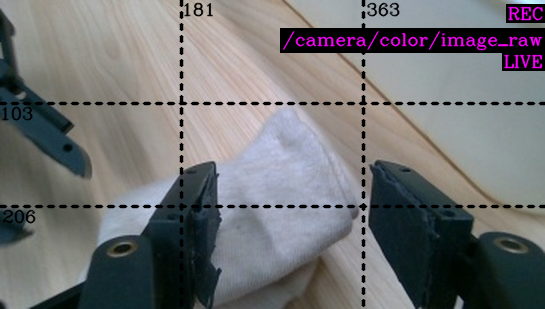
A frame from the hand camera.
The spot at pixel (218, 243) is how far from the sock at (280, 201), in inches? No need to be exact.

1 inch

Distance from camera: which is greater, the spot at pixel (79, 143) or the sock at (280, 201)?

the spot at pixel (79, 143)

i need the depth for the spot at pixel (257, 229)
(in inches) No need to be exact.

4 inches

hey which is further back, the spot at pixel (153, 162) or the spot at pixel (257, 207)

the spot at pixel (153, 162)

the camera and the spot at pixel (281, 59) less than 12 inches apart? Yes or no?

yes

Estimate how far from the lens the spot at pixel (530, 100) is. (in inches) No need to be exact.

4 inches

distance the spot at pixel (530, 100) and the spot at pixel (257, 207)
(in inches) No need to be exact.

3 inches

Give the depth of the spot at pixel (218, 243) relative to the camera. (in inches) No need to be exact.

4 inches

